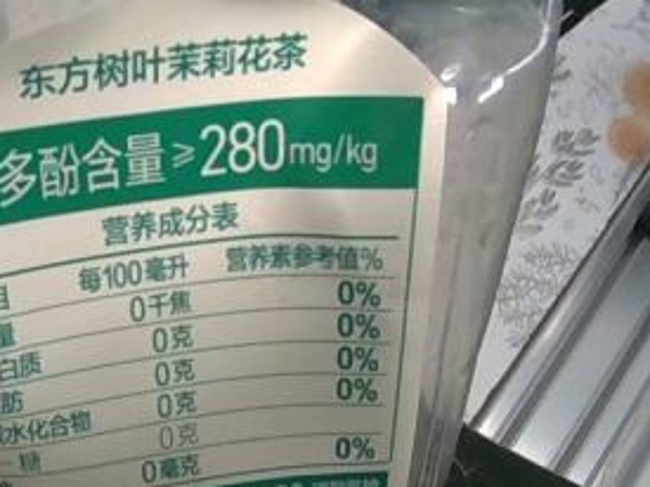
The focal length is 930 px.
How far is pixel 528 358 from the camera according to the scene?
1.612ft

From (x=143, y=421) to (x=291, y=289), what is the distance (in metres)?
0.017

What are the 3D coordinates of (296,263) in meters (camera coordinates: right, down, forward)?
(-0.002, 0.002, 0.075)

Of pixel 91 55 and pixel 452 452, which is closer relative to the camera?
pixel 91 55

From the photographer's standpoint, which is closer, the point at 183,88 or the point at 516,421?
the point at 183,88

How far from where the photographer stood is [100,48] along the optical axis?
0.064m

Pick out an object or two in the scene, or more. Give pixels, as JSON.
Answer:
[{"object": "clear bottle", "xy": [169, 282]}]

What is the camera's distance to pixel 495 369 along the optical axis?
1.577ft

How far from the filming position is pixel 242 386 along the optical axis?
0.258 ft

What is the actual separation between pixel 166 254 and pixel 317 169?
13 millimetres

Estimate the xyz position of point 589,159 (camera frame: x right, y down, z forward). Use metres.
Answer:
(0.145, -0.047, 0.551)

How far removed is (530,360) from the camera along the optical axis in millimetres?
491

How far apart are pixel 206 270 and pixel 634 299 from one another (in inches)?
19.14

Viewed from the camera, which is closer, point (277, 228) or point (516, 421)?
point (277, 228)

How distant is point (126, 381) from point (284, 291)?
0.015 m

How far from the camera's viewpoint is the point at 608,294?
0.523 meters

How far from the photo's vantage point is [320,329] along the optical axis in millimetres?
79

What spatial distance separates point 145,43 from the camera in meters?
0.065
